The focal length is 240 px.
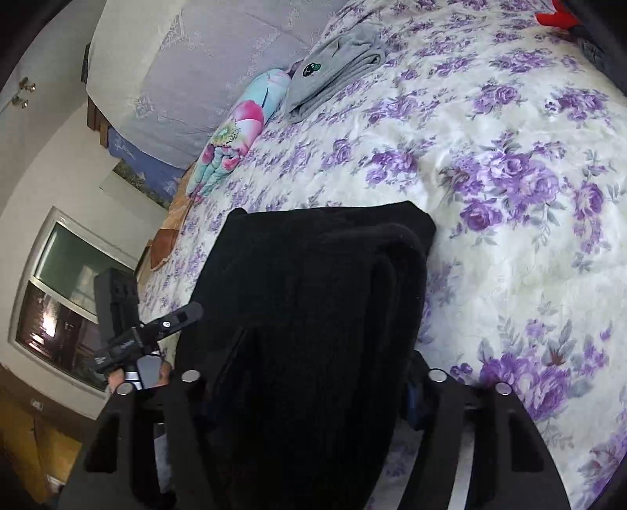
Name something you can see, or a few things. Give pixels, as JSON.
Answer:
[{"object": "pants", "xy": [313, 294]}]

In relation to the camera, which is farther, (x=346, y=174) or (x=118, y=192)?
(x=118, y=192)

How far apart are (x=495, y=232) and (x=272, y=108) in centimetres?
74.9

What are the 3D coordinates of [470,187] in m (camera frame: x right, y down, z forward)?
(0.081, -0.042, 0.103)

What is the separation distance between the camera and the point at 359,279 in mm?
100

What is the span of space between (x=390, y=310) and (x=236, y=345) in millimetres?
67

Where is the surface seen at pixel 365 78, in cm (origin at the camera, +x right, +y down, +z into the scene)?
(7.9, -30.1, 29.2)

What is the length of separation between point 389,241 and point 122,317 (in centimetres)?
28.8

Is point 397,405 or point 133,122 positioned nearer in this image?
point 397,405

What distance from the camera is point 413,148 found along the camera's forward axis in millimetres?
149

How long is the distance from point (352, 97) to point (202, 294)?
32.8 cm

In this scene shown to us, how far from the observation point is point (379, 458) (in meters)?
0.072

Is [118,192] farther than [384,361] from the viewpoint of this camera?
Yes

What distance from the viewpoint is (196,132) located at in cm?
96.1

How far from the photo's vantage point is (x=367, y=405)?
83 mm

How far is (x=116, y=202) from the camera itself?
1.395m

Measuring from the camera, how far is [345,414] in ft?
0.282

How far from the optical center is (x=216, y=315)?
19.8 centimetres
